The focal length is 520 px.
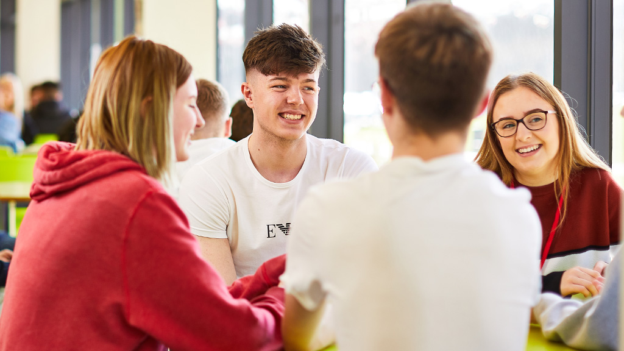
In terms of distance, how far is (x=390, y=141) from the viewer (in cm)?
86

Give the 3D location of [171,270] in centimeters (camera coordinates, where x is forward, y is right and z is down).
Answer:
(93, -25, 17)

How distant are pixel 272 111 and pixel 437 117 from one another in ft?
3.61

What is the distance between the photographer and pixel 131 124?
1.04m

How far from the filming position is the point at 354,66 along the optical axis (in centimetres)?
373

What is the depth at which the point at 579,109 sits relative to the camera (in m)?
2.28

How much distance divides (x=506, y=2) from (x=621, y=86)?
31.5 inches

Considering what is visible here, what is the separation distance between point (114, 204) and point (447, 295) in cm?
60

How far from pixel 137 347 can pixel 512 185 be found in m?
1.29

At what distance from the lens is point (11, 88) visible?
705 cm

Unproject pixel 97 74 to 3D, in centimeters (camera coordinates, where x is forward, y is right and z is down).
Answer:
(108, -44, -21)

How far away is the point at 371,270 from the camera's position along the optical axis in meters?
0.78

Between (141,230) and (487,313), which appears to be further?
(141,230)

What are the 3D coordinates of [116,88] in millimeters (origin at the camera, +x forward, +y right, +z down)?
(1037, -388, -174)

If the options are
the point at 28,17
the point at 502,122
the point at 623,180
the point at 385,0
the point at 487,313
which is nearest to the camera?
the point at 487,313

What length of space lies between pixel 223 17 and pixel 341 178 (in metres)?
3.66

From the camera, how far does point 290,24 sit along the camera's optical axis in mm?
1901

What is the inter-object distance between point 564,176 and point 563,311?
2.54 ft

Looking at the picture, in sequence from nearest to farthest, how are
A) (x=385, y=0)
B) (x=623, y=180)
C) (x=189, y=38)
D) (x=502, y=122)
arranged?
(x=502, y=122) → (x=623, y=180) → (x=385, y=0) → (x=189, y=38)

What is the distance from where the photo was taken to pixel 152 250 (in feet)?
3.06

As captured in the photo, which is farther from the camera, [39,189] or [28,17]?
[28,17]

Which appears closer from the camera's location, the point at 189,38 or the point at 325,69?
the point at 325,69

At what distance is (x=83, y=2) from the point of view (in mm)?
8594
